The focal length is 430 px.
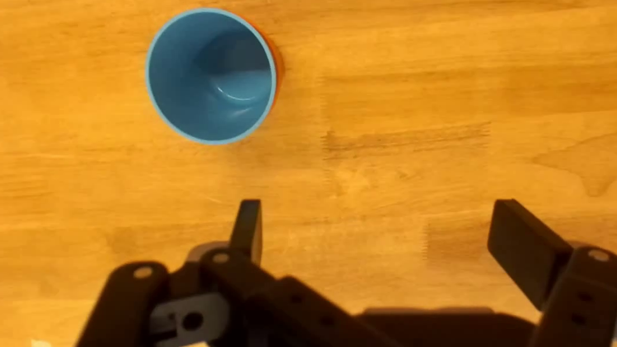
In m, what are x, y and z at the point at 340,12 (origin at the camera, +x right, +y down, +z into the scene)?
(0.025, -0.124, 0.327)

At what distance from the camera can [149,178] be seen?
15.12 inches

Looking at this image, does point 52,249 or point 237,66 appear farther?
point 52,249

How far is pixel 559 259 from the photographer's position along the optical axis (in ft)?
0.41

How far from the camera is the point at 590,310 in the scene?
88mm

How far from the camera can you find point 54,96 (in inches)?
14.60

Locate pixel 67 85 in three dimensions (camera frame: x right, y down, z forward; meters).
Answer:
(-0.209, -0.077, 0.366)

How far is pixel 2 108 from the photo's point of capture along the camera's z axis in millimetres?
379

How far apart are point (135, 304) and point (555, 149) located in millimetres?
343

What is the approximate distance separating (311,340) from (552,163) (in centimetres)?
33.1

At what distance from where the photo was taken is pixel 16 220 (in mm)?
413

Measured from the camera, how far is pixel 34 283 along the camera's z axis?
43.2cm

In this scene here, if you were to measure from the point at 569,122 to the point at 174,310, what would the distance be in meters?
0.34

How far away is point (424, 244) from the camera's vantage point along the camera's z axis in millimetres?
376

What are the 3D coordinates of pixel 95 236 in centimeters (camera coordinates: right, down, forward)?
(-20.5, 6.0, 40.8)

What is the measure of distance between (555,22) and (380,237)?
0.21 metres

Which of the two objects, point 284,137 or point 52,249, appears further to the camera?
point 52,249

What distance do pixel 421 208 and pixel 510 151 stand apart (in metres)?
0.08

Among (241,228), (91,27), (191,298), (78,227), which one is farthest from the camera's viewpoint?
(78,227)

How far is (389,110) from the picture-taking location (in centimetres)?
34.5

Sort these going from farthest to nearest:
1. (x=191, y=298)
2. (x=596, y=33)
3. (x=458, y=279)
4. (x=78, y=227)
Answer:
(x=78, y=227) → (x=458, y=279) → (x=596, y=33) → (x=191, y=298)

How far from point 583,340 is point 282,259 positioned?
0.33 meters

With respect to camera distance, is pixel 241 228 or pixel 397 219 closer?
pixel 241 228
